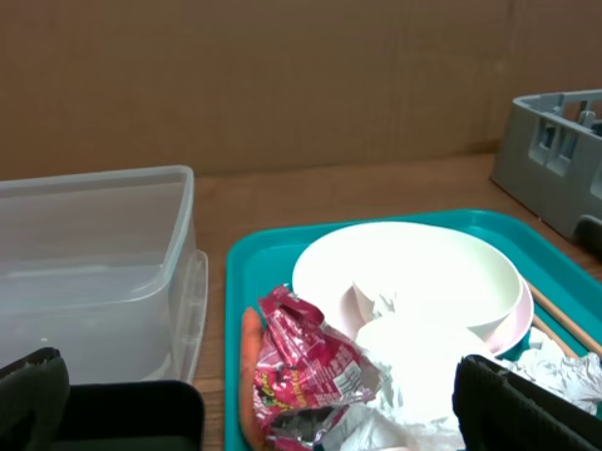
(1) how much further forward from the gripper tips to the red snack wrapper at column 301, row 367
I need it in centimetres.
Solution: 12.7 cm
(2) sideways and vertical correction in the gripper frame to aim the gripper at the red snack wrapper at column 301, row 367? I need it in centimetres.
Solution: right by 2.6 cm, down by 12.7 cm
